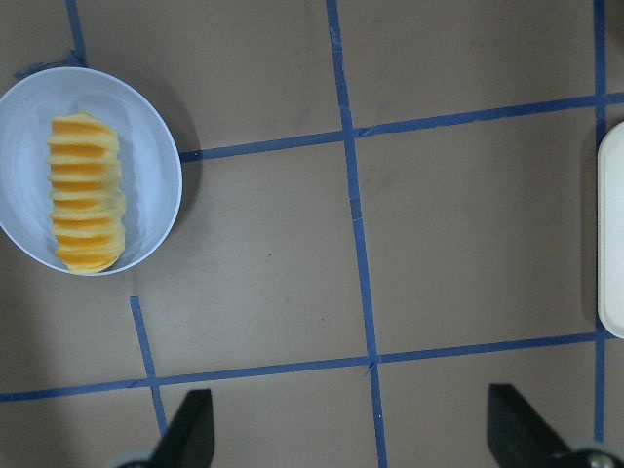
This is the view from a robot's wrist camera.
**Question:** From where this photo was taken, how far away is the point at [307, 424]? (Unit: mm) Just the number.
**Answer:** 508

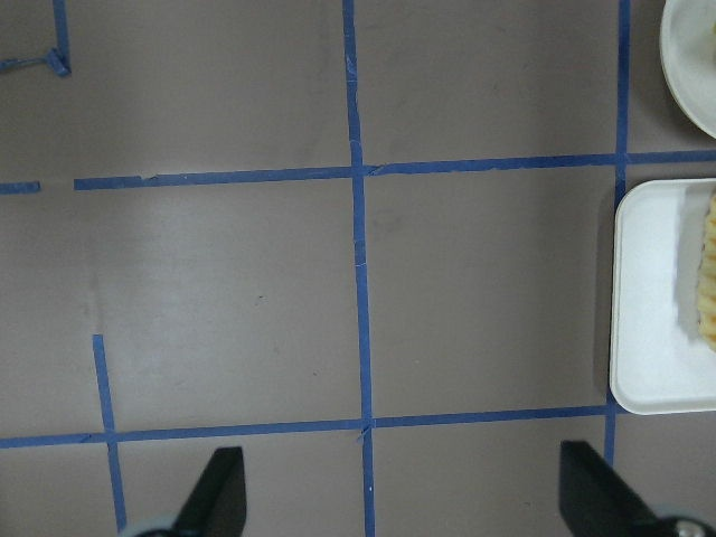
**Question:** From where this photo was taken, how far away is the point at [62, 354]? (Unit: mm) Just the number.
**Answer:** 480

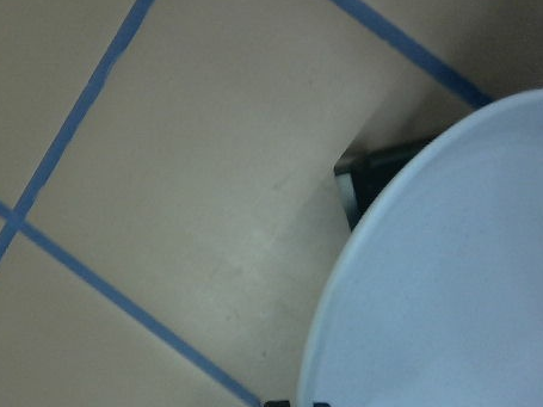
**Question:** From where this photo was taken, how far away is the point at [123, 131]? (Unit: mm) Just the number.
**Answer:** 365

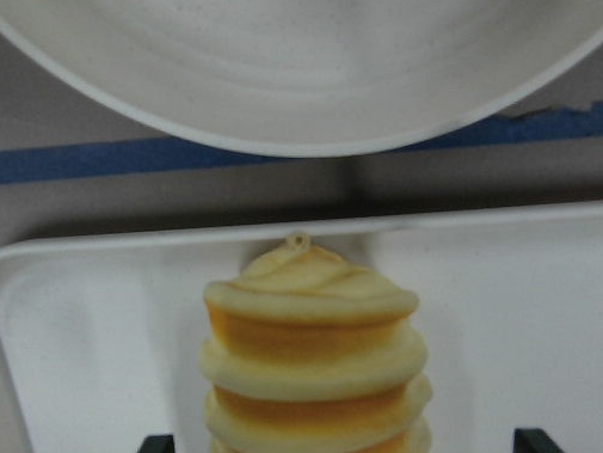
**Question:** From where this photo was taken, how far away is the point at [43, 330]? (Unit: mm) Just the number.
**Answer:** 178

